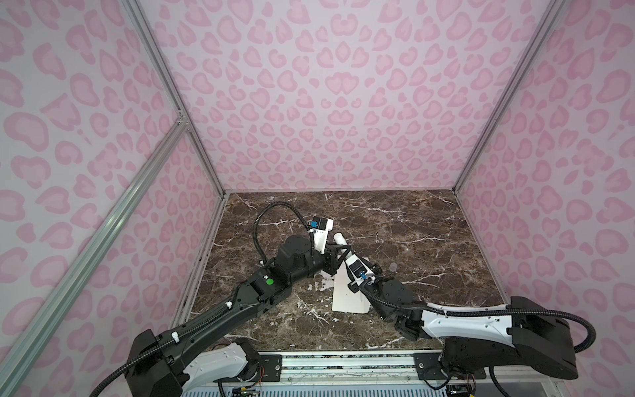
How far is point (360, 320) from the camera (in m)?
0.842
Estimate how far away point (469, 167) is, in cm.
113.0
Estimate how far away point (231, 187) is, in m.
1.267
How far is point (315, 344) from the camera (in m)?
0.797
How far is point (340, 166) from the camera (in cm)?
116.8
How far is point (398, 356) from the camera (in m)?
0.781
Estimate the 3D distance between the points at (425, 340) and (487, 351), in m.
0.268
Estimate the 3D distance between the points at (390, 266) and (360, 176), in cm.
46.8
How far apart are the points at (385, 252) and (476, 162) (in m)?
0.588
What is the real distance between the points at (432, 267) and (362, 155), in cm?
55.7
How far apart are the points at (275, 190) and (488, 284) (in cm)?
100.2
